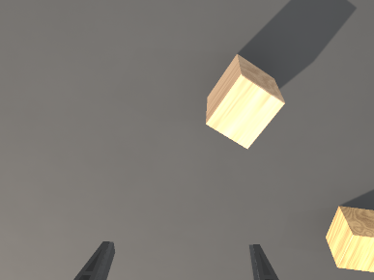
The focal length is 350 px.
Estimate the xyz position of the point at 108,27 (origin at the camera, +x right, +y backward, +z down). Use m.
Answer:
(-0.057, -0.268, -0.083)

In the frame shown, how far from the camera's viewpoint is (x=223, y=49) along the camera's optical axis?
10.56 inches

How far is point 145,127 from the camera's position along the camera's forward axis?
0.993 feet

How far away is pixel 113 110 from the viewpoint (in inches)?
11.72

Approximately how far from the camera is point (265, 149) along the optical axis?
11.97 inches

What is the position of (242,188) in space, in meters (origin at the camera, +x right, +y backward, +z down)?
(0.052, -0.324, 0.046)

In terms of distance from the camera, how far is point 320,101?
281 millimetres

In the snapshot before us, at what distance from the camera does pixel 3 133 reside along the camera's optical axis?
1.036 ft

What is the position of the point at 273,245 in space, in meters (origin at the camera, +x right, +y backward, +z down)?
(0.089, -0.353, 0.110)

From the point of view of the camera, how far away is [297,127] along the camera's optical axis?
11.49 inches

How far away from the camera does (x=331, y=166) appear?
306 mm

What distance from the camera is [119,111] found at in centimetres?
29.8
